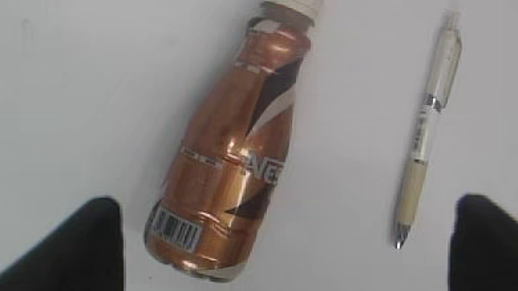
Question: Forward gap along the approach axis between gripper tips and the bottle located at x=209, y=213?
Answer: about 18.0 centimetres

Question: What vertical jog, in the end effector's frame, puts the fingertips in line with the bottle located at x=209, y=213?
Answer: down: 11.2 centimetres

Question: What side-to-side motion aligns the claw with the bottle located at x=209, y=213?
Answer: left: 3.7 centimetres

